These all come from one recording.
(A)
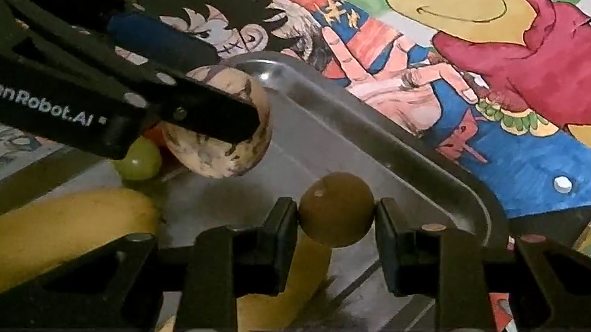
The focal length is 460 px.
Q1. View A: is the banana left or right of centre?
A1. left

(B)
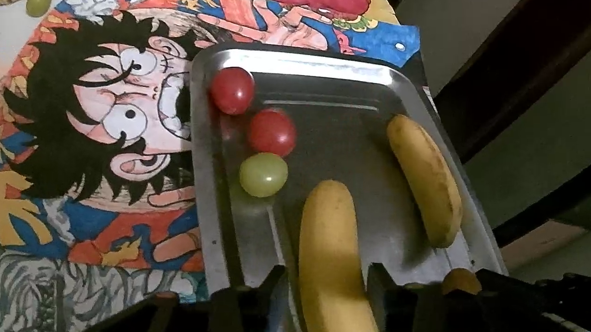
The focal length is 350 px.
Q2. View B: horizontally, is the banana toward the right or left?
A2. right

